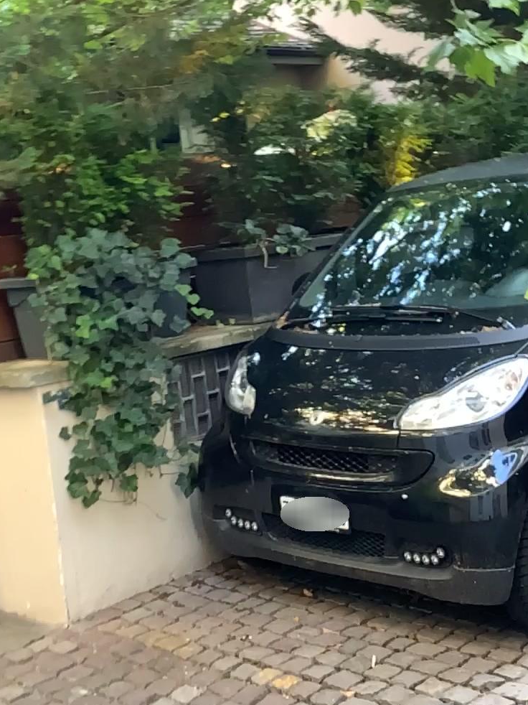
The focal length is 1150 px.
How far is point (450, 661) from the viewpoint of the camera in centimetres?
362

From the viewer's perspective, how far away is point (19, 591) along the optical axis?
438 centimetres

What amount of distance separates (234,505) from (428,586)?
919 millimetres

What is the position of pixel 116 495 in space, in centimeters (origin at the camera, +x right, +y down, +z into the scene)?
(-56, 53, 438)

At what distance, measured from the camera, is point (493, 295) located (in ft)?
13.8

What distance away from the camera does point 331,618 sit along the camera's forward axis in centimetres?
402

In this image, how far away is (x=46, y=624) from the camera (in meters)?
4.25

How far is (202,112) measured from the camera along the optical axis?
186 inches

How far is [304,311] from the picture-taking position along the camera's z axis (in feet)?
15.2

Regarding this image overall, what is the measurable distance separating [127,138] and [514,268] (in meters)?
1.61

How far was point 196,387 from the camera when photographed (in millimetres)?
4796

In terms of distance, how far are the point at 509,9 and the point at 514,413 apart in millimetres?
1814

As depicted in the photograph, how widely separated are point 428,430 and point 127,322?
4.28ft

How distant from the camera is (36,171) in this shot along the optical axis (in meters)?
4.35

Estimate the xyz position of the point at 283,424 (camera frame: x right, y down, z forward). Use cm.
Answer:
(7, 25, 405)

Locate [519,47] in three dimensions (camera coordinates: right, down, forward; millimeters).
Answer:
(1014, -1205, 4535)
